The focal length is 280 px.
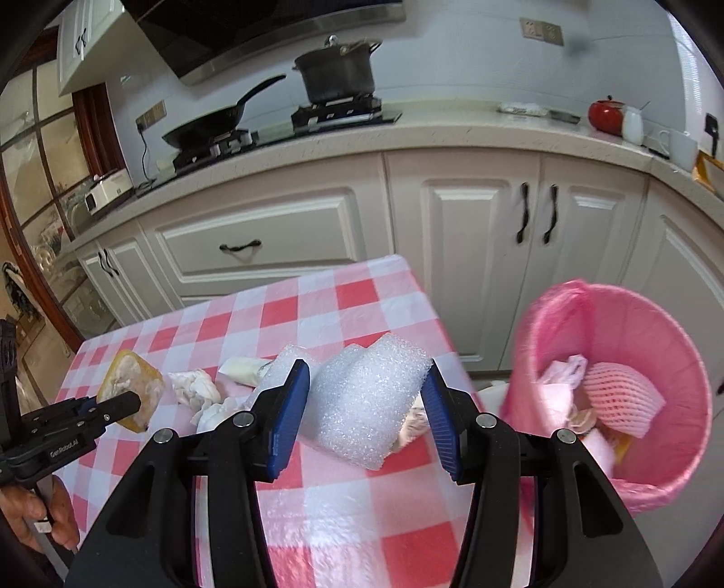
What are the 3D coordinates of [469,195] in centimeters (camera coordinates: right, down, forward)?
(19.7, -19.3, 46.9)

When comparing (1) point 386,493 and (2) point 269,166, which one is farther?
(2) point 269,166

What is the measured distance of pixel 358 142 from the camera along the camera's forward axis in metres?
0.41

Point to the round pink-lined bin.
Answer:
(679, 362)

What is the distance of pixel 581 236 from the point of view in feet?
1.50

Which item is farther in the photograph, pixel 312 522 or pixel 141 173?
pixel 141 173

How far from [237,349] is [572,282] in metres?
0.41

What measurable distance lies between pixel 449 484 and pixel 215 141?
0.95 meters

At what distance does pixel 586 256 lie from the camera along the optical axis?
48.5cm

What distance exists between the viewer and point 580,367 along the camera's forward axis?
0.27m

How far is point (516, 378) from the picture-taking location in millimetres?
192

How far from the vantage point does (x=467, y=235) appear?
1.718 feet

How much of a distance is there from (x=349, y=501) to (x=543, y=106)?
113.8 cm

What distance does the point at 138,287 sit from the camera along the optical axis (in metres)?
0.84

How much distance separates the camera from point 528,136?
343 mm

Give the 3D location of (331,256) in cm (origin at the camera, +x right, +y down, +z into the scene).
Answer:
(-7.3, -9.4, 61.2)

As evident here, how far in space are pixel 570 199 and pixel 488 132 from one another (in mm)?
229

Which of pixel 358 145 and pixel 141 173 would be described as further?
pixel 141 173
